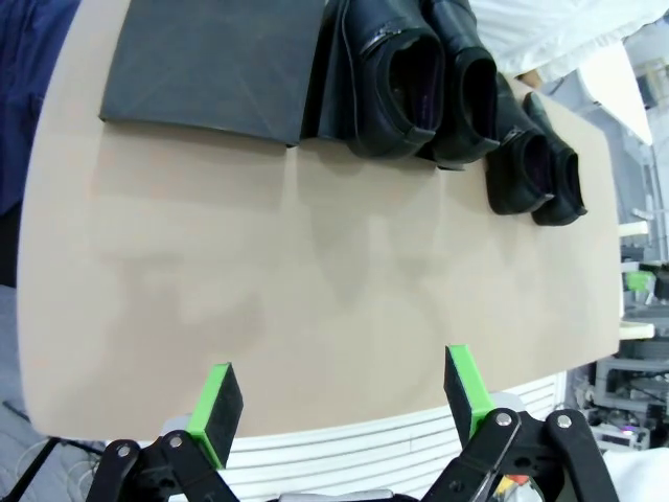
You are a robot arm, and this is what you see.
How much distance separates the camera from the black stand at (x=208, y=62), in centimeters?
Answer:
Around 33 centimeters
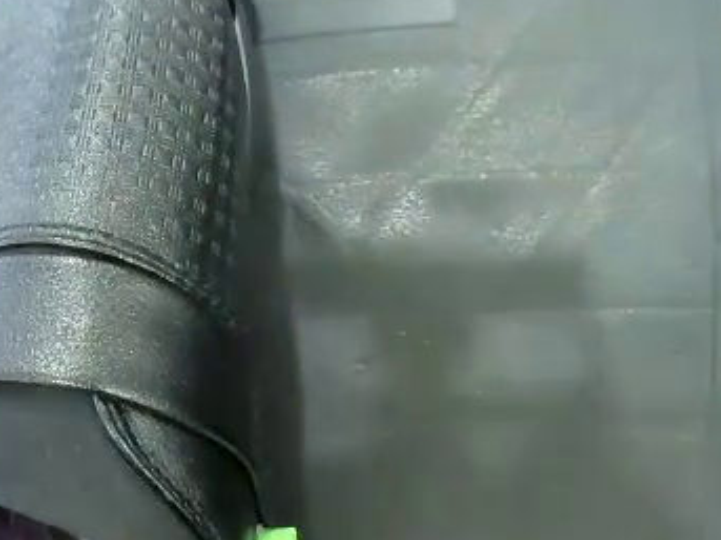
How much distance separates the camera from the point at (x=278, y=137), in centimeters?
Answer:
Around 20 centimeters
